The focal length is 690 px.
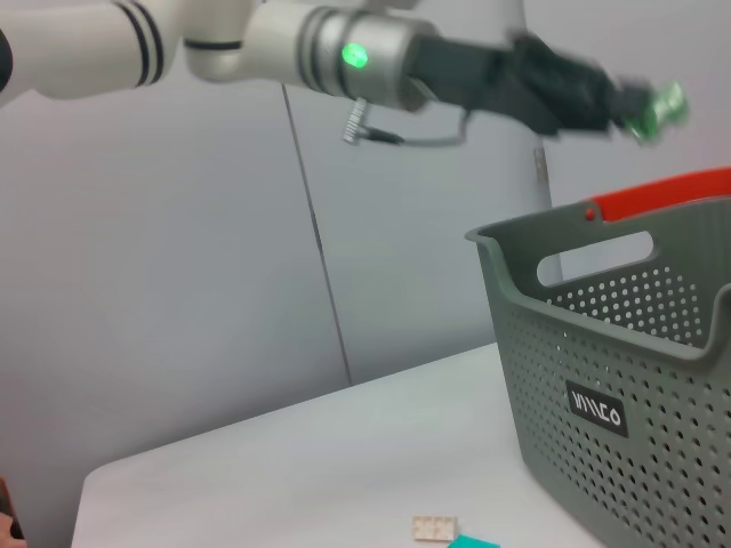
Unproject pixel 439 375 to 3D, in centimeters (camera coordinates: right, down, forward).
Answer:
(7.9, 11.7, 81.8)

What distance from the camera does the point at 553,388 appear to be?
1.493ft

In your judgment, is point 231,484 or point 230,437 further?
point 230,437

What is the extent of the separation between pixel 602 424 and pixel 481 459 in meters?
0.217

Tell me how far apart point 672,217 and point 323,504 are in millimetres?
381

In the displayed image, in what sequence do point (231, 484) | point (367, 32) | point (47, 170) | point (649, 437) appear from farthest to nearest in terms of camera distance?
point (47, 170) → point (231, 484) → point (367, 32) → point (649, 437)

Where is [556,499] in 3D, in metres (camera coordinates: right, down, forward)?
(0.133, 0.162, 0.505)

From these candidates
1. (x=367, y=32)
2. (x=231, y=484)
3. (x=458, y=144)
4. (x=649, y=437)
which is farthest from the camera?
(x=458, y=144)

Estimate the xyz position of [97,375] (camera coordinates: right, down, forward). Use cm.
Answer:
(-31.4, 11.3, 79.9)

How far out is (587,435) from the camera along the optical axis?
1.398 feet

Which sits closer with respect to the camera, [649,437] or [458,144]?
[649,437]

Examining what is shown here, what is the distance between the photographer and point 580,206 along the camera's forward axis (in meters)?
0.578

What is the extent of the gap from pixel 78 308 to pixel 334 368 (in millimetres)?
310

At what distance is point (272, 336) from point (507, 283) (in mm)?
444

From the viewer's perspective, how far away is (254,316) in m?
0.847

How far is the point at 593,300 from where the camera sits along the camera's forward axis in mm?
590

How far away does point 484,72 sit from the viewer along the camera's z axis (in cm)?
46.9

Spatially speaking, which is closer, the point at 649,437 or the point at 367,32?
the point at 649,437

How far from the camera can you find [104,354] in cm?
79.8

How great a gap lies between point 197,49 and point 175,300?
0.350 meters

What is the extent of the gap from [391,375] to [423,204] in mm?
217

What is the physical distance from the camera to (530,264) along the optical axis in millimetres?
567

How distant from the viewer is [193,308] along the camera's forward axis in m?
0.824
